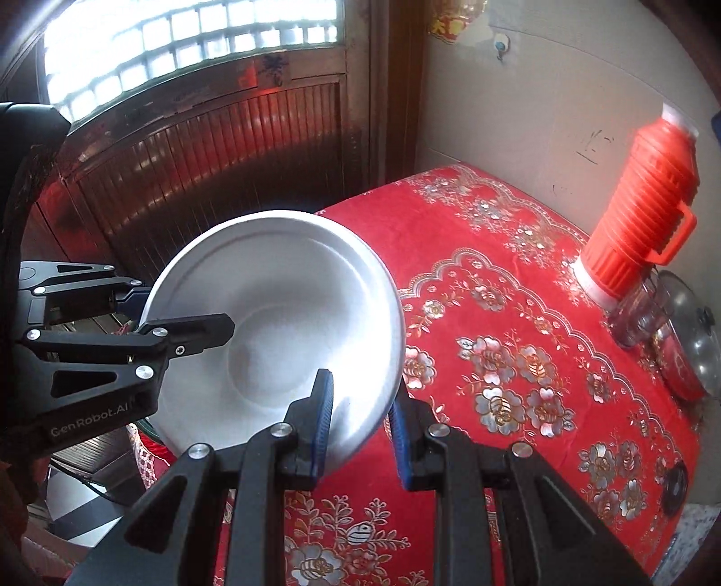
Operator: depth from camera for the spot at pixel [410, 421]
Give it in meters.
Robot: 0.086 m.
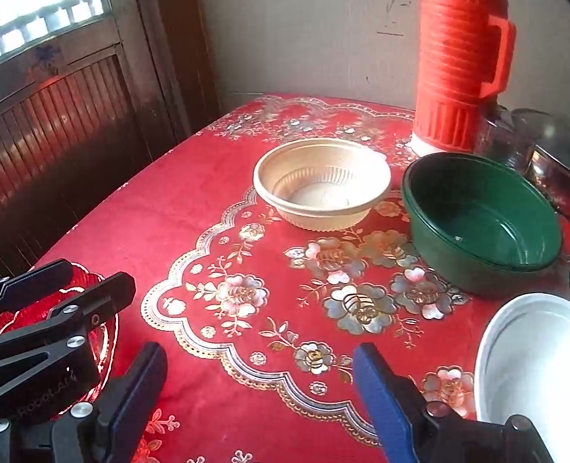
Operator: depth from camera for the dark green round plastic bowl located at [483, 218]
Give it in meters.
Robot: 0.321 m.
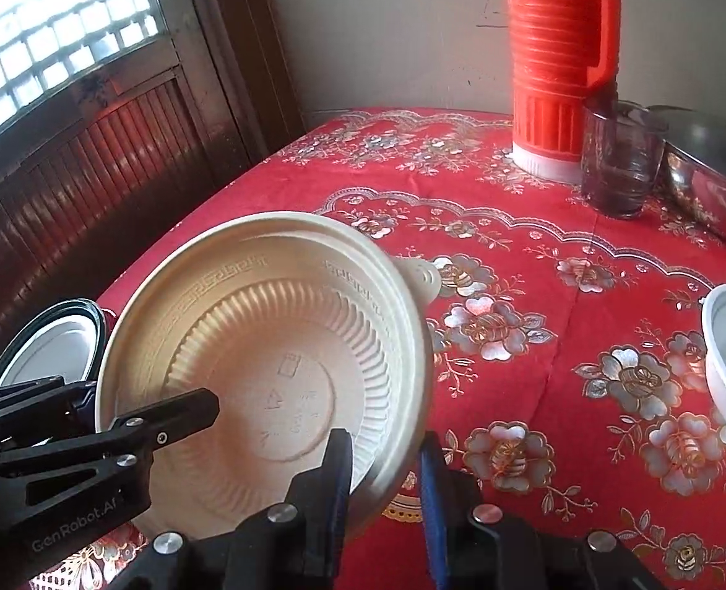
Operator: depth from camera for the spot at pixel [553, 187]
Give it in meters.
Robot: 0.366 m.
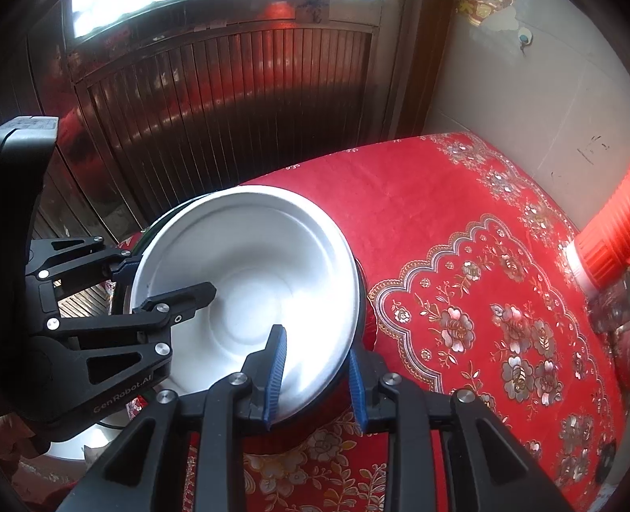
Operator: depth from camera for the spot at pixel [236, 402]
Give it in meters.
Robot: 0.067 m.
